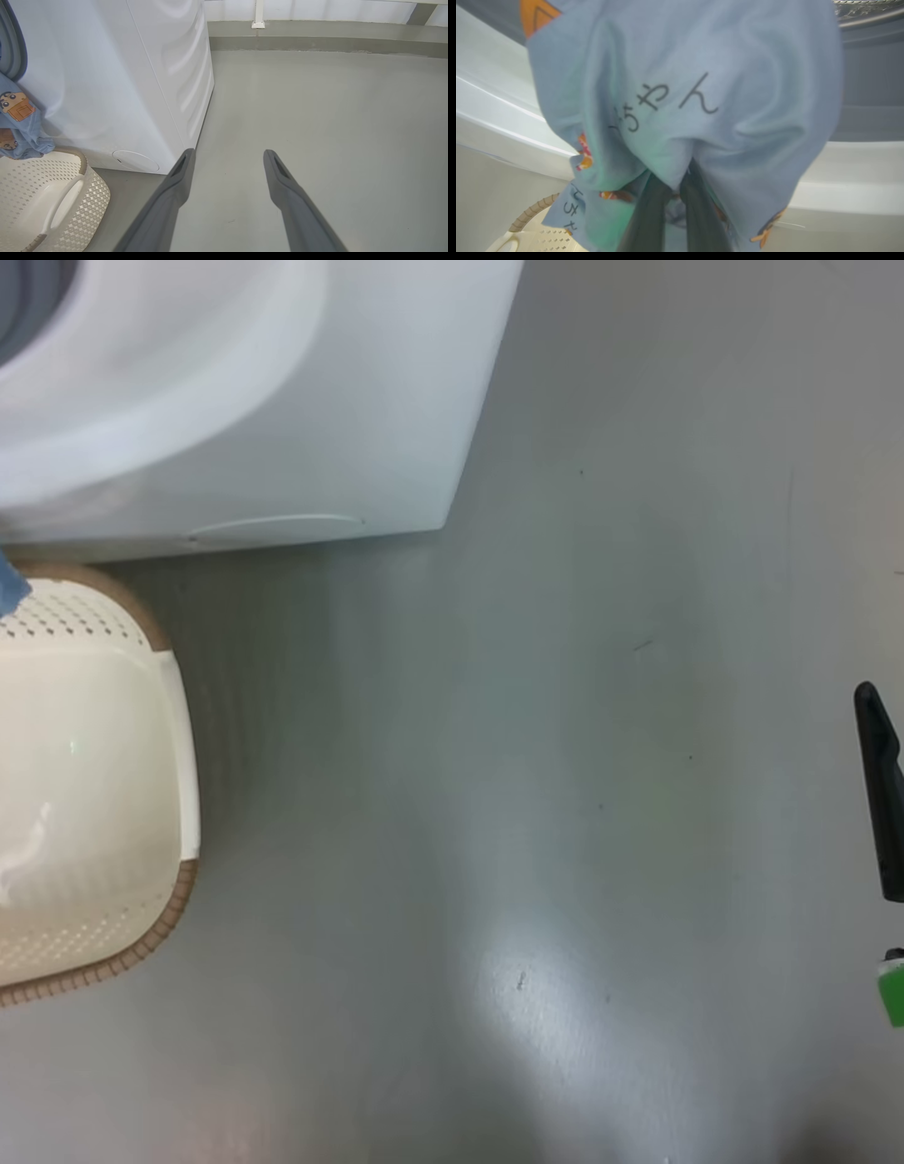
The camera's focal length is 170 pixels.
Query: What depth does the camera see the spot at pixel (845,199) at?
Result: 106 millimetres
Query: Is the camera more than 600 millimetres away from the spot at pixel (493,207)?
Result: no
Query: Distance, the spot at pixel (803,193) to the spot at pixel (827,204)?
Result: 15 millimetres
